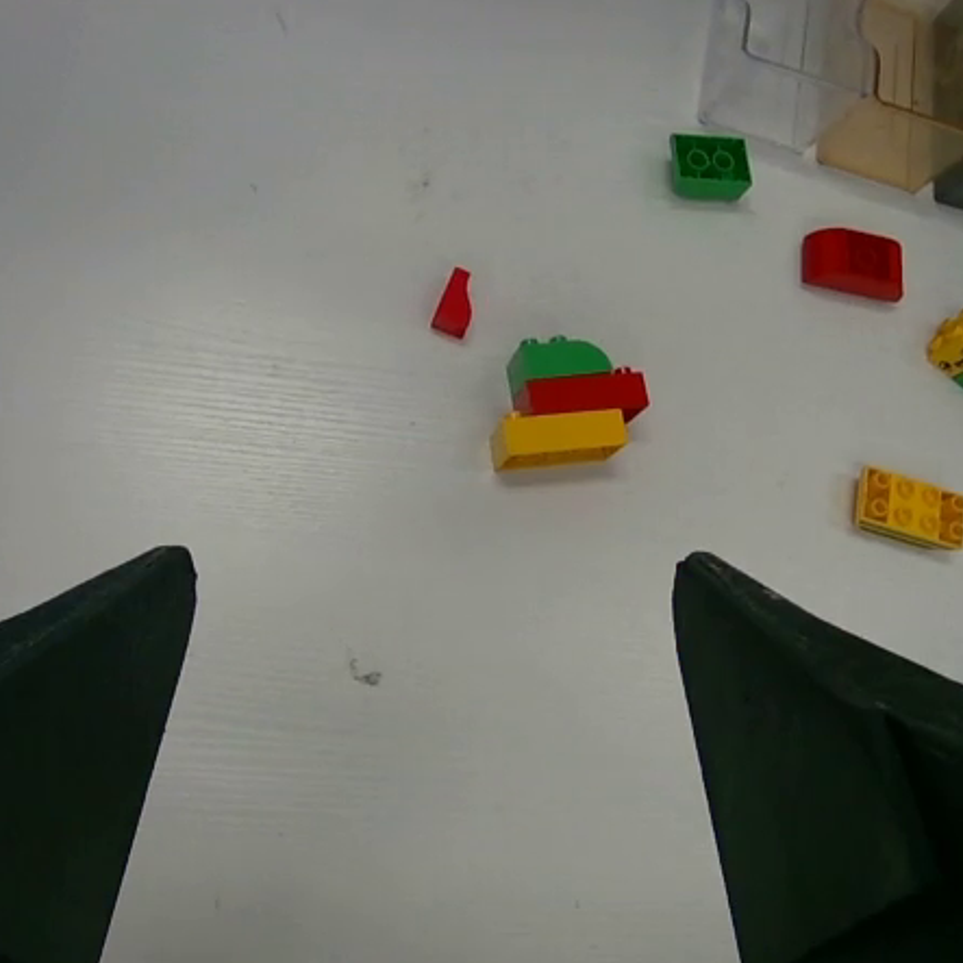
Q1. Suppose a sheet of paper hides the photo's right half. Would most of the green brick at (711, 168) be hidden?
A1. yes

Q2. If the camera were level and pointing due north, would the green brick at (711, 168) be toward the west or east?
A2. east

